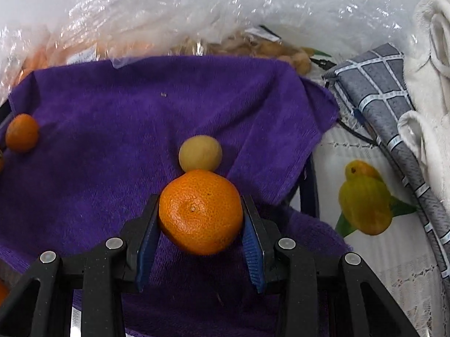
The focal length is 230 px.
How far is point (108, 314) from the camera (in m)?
0.043
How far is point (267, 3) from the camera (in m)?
0.162
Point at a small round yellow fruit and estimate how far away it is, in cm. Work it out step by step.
Position in the image: (200, 152)
Opposite edges: (179, 153), (222, 153)
Apparent size = 222 - 179 = 43 px
Real size ≈ 2.7 cm
Distance from the camera = focal length × real size / apparent size = 230 × 2.7 / 43 = 14.4 cm
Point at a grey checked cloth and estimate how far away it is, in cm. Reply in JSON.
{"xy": [368, 84], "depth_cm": 15.5}
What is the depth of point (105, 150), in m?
0.173
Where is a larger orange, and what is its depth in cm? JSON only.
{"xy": [200, 212], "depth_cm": 9.3}
